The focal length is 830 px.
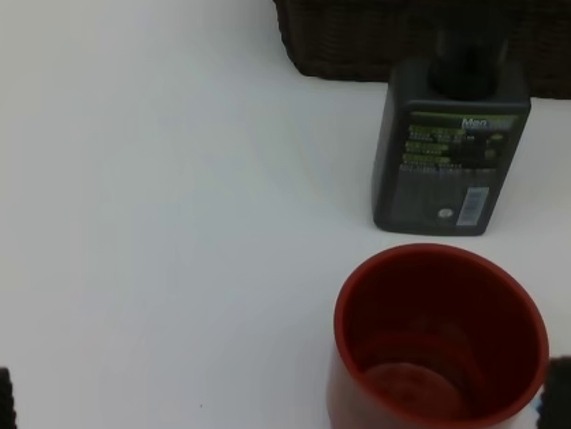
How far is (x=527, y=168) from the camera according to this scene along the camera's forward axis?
493mm

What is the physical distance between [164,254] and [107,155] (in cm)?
8.1

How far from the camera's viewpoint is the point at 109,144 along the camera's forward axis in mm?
488

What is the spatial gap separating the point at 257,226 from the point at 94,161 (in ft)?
0.34

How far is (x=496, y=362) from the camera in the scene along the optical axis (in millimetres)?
364

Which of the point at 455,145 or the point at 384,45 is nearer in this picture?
the point at 455,145

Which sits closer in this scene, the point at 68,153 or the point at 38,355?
the point at 38,355

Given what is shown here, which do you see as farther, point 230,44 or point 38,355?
point 230,44

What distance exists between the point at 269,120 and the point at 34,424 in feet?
0.74

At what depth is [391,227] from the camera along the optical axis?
453 mm

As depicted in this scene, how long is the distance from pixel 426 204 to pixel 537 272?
70 millimetres

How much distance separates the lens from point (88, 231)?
1.465 feet

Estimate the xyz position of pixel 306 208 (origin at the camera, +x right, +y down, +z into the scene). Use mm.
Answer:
(12, -3, 466)

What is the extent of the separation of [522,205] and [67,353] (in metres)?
0.26

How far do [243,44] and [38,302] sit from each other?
0.748 feet

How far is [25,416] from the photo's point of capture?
0.38 m

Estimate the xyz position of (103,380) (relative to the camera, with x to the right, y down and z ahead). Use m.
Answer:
(-0.087, 0.079, 0.396)

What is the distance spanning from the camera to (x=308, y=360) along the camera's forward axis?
0.41 meters

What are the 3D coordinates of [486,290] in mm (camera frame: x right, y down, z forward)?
(83, 31, 353)

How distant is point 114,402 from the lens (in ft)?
1.28

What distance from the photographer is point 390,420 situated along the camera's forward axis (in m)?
0.32
